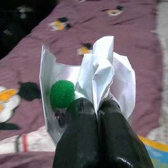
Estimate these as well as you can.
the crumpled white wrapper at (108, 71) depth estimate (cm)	8.8
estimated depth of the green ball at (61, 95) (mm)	103
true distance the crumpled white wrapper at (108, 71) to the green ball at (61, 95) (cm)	3.2
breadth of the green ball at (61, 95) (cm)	1.5
